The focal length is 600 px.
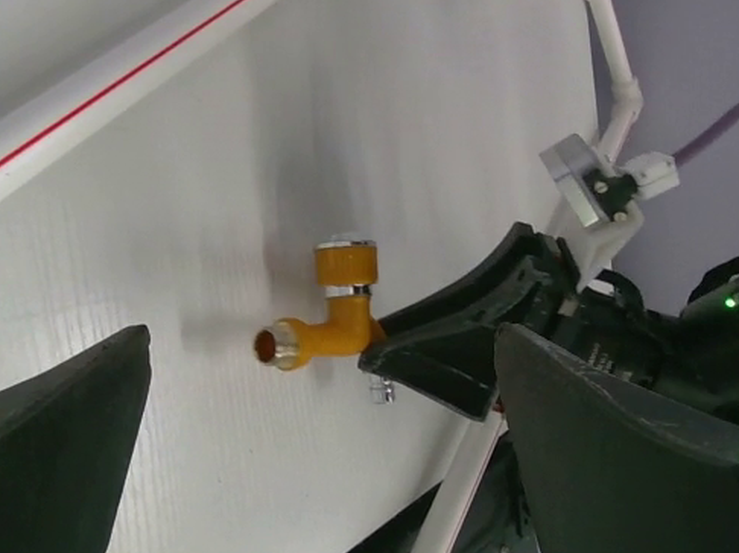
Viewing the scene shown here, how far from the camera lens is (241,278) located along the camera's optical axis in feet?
1.119

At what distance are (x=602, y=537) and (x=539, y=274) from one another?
23.4cm

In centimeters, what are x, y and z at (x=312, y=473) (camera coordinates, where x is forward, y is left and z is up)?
(38.3, 3.7, -12.7)

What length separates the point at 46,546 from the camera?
9.1cm

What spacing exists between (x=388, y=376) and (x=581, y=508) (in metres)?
0.268

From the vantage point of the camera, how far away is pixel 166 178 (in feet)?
0.998

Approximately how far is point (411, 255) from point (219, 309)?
18.3 centimetres

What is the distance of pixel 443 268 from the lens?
500mm

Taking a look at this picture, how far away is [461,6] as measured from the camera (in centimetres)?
53.0

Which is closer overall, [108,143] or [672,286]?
[108,143]

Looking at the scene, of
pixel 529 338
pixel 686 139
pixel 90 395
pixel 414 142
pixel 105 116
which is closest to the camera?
pixel 90 395

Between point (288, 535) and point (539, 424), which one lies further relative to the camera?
point (288, 535)

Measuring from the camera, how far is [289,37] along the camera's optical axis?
371 mm

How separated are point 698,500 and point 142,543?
29.0 centimetres

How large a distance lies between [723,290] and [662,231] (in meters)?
0.606

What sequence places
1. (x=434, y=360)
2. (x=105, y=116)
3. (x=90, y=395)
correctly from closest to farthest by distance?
(x=90, y=395), (x=105, y=116), (x=434, y=360)

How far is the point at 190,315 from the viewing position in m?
0.314

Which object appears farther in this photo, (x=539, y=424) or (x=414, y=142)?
(x=414, y=142)

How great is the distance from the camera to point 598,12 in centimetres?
76.4

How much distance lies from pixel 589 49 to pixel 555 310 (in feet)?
1.874

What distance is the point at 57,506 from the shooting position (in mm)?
95

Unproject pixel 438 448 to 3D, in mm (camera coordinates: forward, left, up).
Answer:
(489, -55, -140)

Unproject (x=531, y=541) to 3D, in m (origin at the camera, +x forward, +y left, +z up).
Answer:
(0.599, -0.159, -0.261)
